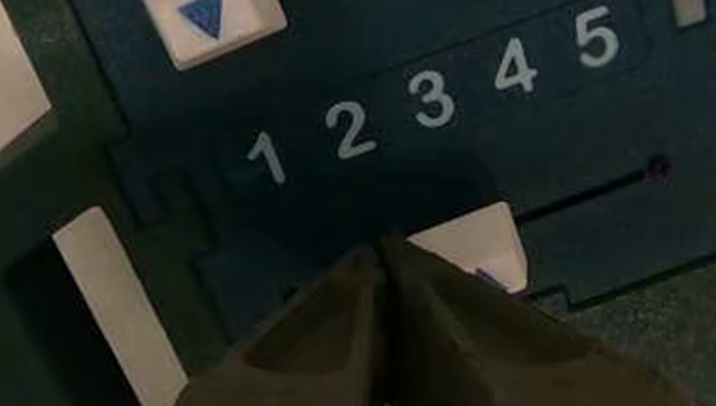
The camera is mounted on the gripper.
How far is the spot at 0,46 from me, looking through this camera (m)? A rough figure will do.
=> ~0.21 meters
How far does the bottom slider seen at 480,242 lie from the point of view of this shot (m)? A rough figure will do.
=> ~0.15 meters
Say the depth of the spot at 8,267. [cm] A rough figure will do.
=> ~14 centimeters
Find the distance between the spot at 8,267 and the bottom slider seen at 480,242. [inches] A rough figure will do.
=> ~3 inches
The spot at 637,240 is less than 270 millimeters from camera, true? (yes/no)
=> yes
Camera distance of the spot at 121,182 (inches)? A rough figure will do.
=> ~5 inches
